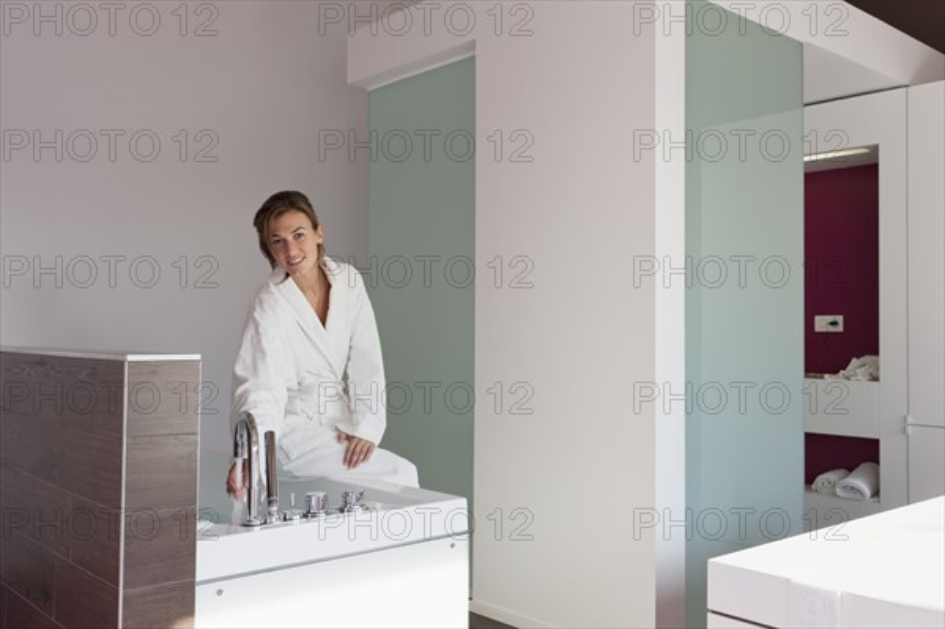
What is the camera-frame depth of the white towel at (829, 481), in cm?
425.0
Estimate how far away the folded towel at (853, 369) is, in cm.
423.8
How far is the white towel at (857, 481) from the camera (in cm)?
411.7
